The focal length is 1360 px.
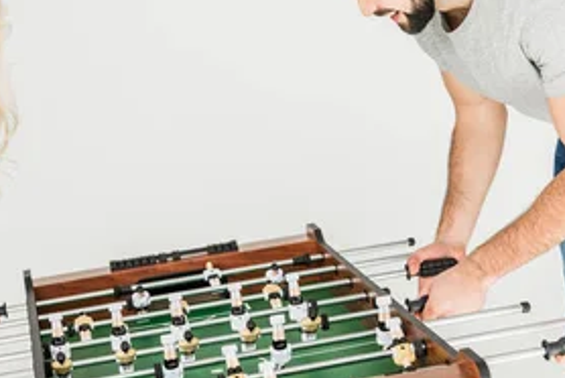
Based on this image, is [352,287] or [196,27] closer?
[352,287]

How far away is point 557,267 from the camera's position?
5009 mm

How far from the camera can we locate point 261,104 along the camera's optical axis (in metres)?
4.92

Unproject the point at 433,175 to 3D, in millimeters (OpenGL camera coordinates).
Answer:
(559, 49, -5058)

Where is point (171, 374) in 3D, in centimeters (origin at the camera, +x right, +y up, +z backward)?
(-22, -36, -270)

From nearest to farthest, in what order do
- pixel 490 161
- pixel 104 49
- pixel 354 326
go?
pixel 354 326 < pixel 490 161 < pixel 104 49

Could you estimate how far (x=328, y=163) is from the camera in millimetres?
4982

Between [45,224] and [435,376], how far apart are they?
2.63m

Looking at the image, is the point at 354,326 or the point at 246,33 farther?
the point at 246,33

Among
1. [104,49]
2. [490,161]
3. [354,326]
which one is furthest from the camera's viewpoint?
[104,49]

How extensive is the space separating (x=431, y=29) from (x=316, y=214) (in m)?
1.77

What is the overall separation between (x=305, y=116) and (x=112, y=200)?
2.49 ft

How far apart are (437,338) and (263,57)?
242 centimetres

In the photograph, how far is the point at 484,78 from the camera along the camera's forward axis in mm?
3178

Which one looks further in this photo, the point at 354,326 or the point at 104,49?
the point at 104,49

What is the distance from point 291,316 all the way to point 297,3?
84.4 inches

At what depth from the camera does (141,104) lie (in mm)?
4854

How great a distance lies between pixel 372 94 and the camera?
16.5ft

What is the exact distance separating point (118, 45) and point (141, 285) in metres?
1.65

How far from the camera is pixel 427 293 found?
3064 mm

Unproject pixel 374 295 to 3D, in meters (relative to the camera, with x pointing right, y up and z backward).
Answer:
(0.20, -0.23, -2.95)

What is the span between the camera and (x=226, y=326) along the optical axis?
10.0 feet

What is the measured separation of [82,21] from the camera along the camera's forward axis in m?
4.76
